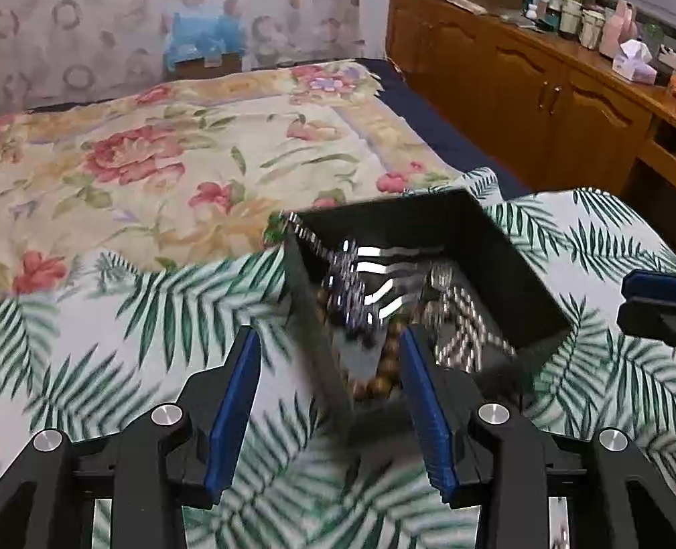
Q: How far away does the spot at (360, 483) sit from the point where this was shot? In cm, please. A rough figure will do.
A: 19
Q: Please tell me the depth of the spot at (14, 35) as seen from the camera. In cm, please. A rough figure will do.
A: 116
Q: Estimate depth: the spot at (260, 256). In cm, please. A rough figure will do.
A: 29
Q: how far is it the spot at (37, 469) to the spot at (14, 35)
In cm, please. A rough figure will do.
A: 205
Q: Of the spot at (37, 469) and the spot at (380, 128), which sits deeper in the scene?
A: spot at (380, 128)
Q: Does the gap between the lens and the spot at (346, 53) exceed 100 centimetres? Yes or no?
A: Yes
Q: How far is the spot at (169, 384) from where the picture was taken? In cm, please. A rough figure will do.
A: 22
